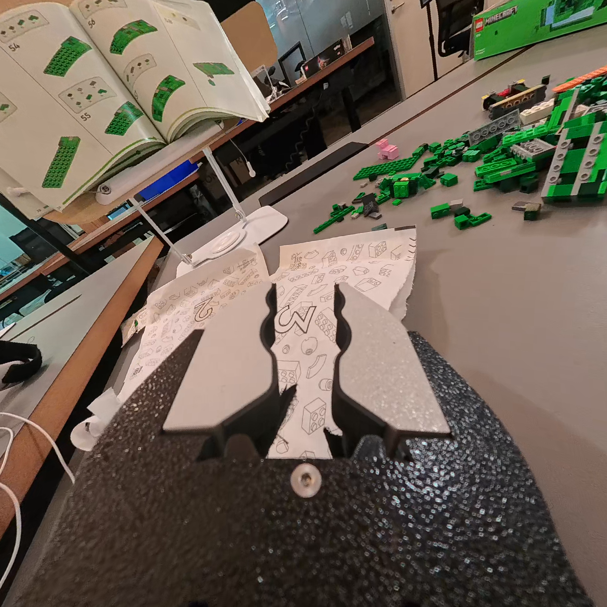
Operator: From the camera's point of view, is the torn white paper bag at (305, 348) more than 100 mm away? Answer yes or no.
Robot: Yes
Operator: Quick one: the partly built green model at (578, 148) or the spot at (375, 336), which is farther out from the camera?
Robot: The partly built green model at (578, 148)
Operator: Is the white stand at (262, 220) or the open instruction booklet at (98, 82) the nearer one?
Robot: The open instruction booklet
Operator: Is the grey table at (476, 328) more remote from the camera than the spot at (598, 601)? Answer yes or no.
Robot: Yes
